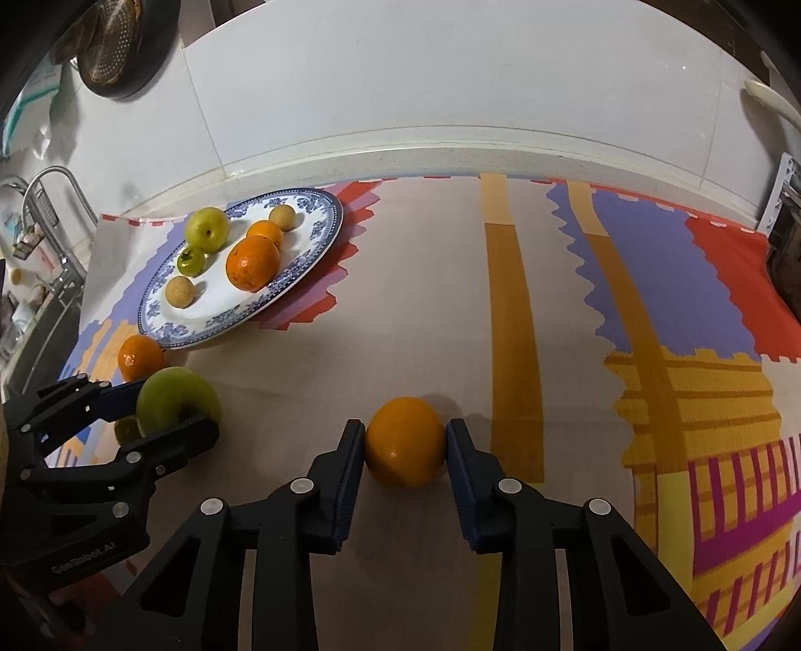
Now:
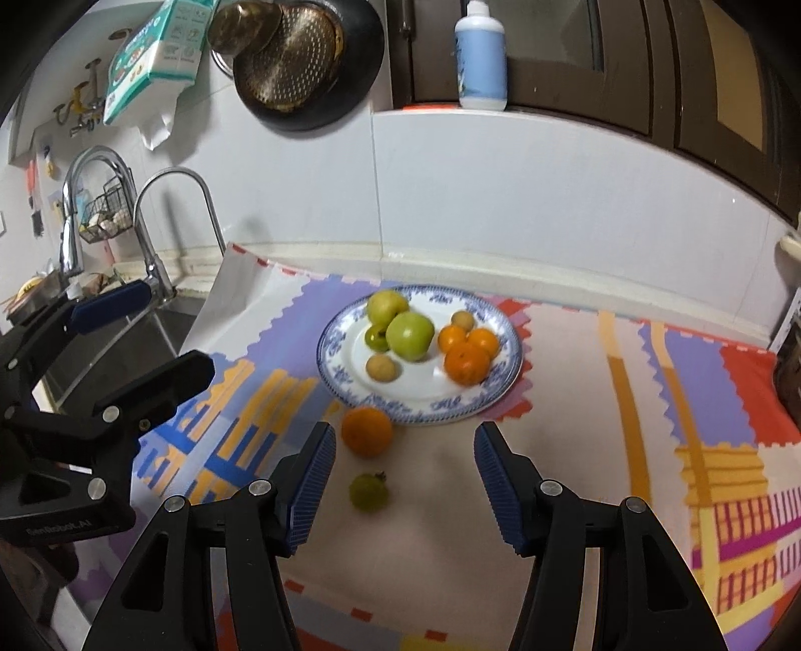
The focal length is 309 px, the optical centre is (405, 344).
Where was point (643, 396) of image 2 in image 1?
[545, 271]
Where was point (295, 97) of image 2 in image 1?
[117, 67]
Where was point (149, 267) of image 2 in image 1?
[63, 261]
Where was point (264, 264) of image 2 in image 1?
[137, 224]
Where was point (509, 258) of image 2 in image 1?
[348, 136]
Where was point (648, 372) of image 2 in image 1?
[559, 241]
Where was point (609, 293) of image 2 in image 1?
[490, 148]
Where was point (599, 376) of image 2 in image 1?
[465, 249]
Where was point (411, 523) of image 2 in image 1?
hidden
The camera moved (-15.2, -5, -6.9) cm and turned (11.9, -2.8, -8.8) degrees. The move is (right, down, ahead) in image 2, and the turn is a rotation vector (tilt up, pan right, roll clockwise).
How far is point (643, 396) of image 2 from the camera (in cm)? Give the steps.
Match in image 1: (545, 271)
Lens distortion: too large to triangulate
Estimated depth: about 25.8 cm
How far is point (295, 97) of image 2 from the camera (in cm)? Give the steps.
Match in image 1: (117, 67)
Lens distortion: too large to triangulate
Estimated depth: about 26.5 cm
